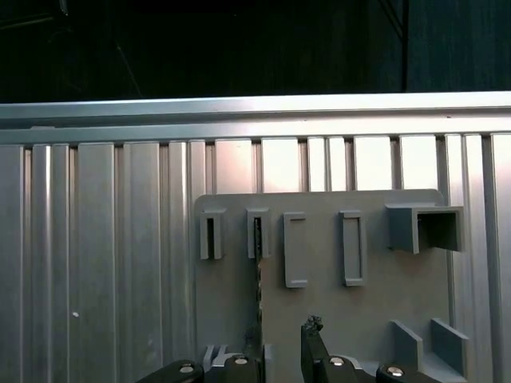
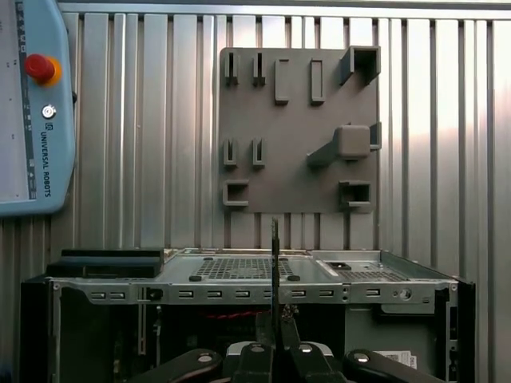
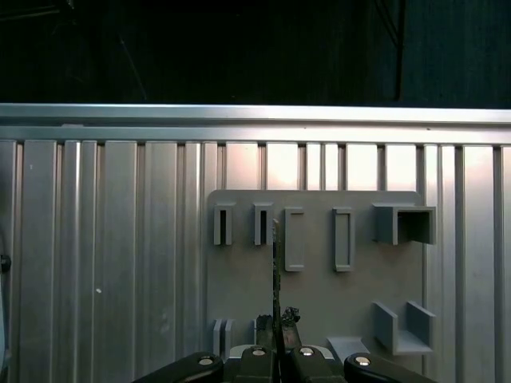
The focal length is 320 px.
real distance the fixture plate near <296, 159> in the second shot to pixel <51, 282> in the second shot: 296 millimetres
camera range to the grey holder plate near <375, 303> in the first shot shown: 260 millimetres
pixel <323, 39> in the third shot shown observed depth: 1136 millimetres
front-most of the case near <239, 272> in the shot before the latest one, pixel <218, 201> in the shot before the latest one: The case near <239, 272> in the shot before the latest one
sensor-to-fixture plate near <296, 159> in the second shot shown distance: 414 millimetres
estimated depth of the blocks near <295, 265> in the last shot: 293 millimetres
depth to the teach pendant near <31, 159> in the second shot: 383 millimetres
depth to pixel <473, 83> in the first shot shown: 1047 millimetres
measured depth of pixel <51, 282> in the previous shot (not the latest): 248 millimetres
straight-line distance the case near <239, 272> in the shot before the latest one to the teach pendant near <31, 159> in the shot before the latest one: 297 millimetres
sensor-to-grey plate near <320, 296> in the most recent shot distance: 302 millimetres
